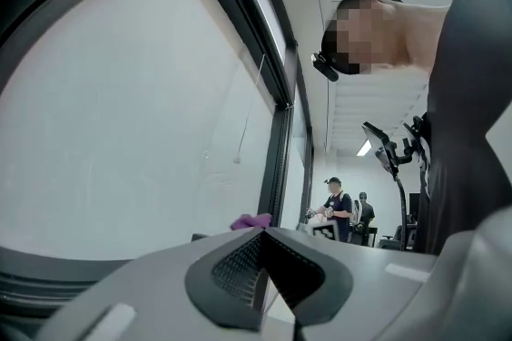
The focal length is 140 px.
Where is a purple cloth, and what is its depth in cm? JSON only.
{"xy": [246, 221], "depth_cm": 29.6}
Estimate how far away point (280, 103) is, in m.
0.812
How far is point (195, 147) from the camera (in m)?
0.315
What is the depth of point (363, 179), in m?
4.052
